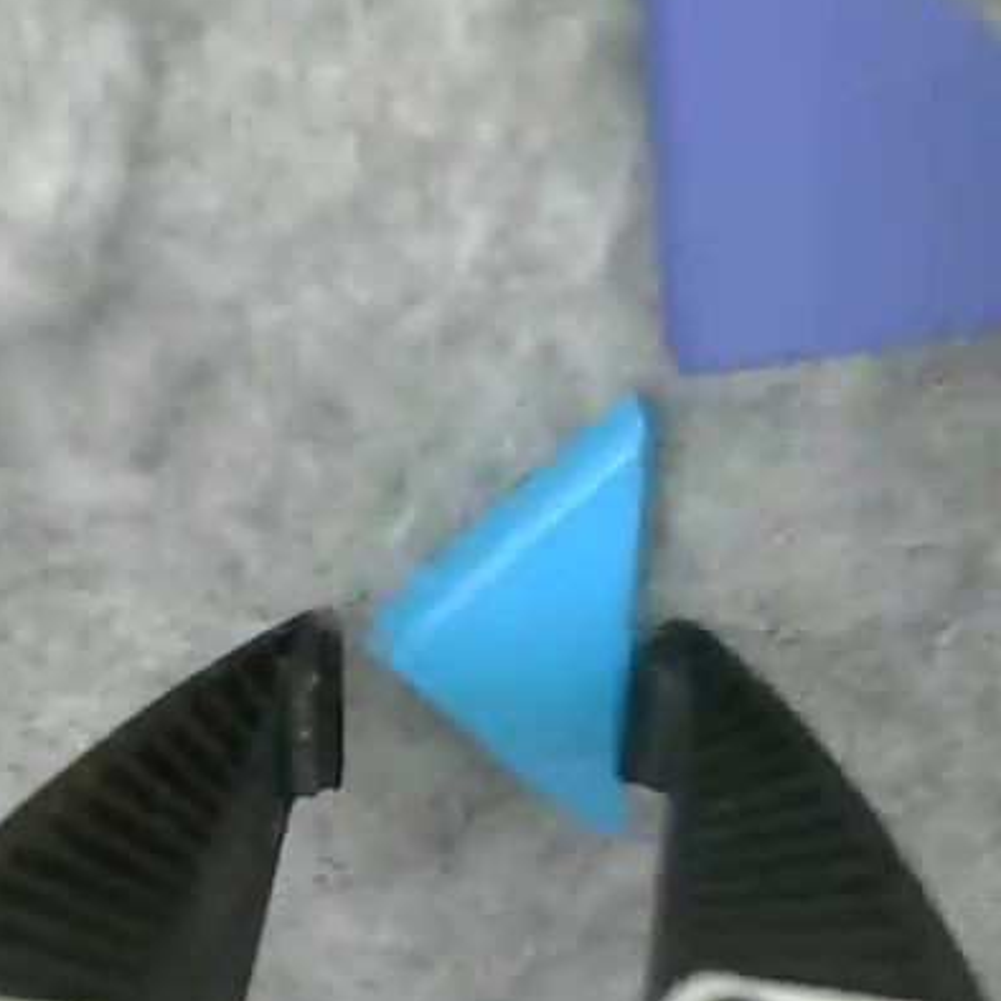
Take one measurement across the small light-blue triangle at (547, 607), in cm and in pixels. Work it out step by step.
Actual span ≈ 2.4 cm
Opposite edges: (392, 593), (637, 616)
Span in the image = √((637 - 392)² + (616 - 593)²) = 246 px
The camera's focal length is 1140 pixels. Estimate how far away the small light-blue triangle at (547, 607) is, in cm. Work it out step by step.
Depth = focal length · actual span / span in the image = 1140 · 2.4 / 246 = 11.1 cm
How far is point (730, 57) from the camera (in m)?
0.087
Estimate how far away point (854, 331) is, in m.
0.096
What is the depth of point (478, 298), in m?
0.102
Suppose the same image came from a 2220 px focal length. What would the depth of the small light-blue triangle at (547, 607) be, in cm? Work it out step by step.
Depth = focal length · actual span / span in the image = 2220 · 2.4 / 246 = 21.7 cm
